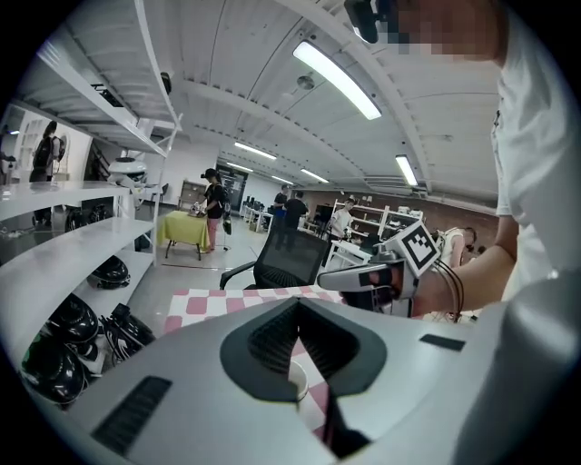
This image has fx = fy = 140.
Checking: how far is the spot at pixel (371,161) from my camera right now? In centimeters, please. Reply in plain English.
The spot at pixel (371,161) appears at a camera distance of 302.7 centimeters.
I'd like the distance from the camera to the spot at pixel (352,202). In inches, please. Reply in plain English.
Looking through the camera, the spot at pixel (352,202) is about 112.6 inches away.
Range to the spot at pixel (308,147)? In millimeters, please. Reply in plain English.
From where the picture was taken, the spot at pixel (308,147) is about 3371 millimeters away.
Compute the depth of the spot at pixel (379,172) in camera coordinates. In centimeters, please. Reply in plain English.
Seen from the camera, the spot at pixel (379,172) lies at a depth of 343.3 centimeters.
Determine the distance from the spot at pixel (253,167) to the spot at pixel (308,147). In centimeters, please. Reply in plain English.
The distance separating the spot at pixel (253,167) and the spot at pixel (308,147) is roughly 262.9 centimeters.
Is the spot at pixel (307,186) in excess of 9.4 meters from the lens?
No.
